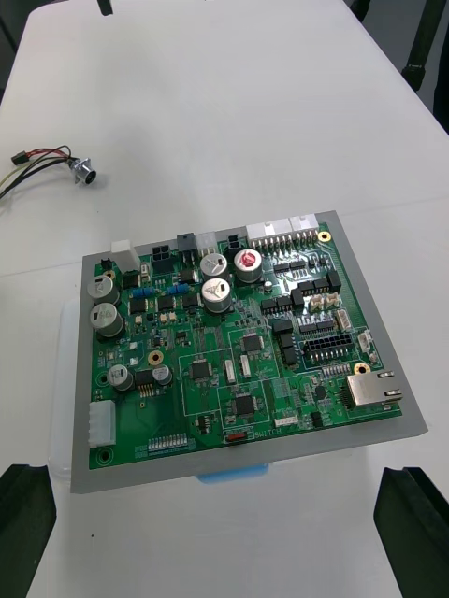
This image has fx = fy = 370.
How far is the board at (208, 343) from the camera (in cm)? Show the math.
Actual size ≈ 16.9 cm
Opposite edges: (91, 364), (364, 317)
Size in the image = sqrt((364 - 91)^2 + (364 - 317)^2) = 277 px
Depth = focal length * actual size / size in the image = 370 * 16.9 / 277 = 22.6 cm
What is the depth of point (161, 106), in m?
0.633
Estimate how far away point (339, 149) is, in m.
0.524
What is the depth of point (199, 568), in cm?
28.7
